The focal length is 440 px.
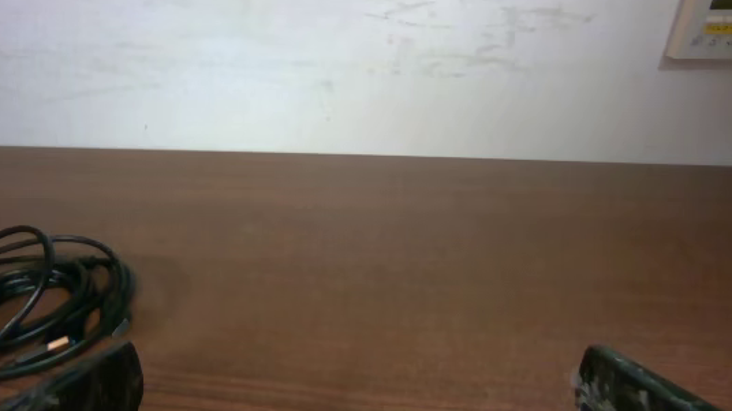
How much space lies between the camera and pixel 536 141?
23.96 inches

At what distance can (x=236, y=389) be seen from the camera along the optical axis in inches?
11.42

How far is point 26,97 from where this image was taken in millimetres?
619

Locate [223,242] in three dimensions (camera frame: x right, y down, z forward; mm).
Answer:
(-144, 37, 444)

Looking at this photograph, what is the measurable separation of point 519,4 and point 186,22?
1.350ft

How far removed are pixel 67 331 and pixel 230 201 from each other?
0.23 m

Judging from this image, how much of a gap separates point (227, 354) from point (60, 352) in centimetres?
11.4

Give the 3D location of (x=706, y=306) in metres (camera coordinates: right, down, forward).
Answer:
(0.280, 0.083, 0.365)

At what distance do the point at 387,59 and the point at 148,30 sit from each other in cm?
31.1

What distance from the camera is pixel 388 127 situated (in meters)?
0.61

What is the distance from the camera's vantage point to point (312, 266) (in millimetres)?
408

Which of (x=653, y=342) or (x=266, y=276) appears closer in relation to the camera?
(x=653, y=342)

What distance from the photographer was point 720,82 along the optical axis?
557 millimetres

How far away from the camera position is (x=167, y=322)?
0.34 m

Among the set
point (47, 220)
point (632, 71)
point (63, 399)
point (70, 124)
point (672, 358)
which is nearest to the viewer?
point (63, 399)

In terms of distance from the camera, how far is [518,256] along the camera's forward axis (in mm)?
425

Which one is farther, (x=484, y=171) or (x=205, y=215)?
(x=484, y=171)

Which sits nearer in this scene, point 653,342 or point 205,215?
point 653,342

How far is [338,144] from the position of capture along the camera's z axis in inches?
24.74

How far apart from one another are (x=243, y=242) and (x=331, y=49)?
0.28 meters

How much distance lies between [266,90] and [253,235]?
0.23m

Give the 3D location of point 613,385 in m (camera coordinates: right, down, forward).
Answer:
(0.046, 0.034, 0.083)

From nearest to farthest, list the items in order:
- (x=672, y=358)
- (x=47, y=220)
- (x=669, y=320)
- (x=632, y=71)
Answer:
(x=672, y=358) < (x=669, y=320) < (x=47, y=220) < (x=632, y=71)
